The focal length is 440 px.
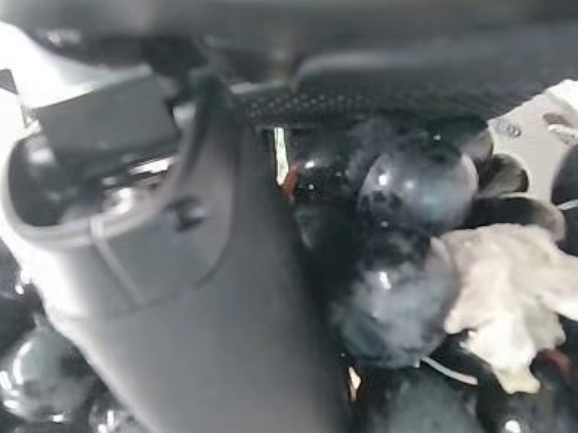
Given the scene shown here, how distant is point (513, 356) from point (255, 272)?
0.135ft

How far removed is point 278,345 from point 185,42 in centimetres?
4.2

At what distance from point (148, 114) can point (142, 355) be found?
0.101 ft

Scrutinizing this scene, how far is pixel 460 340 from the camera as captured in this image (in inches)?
2.61

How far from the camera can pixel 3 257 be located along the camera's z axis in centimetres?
8.6

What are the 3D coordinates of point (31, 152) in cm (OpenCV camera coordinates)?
(-3.2, -0.8, 5.9)

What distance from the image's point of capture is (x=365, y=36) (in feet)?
0.173

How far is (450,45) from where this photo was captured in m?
0.054

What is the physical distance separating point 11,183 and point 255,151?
0.030 meters

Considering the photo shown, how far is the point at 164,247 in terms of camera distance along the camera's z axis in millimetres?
53

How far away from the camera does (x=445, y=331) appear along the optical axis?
64mm

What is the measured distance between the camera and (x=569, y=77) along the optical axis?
60 millimetres

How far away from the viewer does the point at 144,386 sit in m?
0.062

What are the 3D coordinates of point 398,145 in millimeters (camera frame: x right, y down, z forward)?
(18, -11, 72)

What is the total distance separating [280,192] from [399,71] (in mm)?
24

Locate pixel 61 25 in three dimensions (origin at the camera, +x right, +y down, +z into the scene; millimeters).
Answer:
(-24, -20, 52)

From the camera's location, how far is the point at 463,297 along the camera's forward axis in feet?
0.210

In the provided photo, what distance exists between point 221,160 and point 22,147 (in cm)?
2.5
